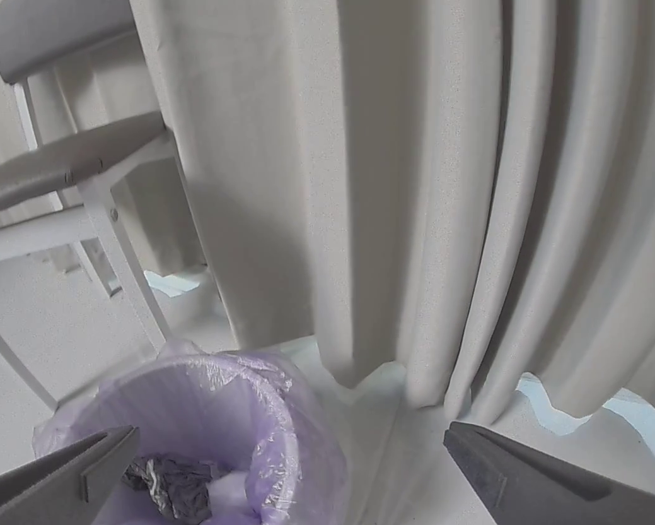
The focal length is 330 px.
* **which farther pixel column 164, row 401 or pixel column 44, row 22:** Pixel column 44, row 22
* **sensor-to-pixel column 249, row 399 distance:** 295 millimetres
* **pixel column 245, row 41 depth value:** 328 millimetres
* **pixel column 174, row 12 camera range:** 285 millimetres
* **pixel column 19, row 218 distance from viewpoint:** 283 millimetres
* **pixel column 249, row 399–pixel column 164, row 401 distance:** 99 millimetres
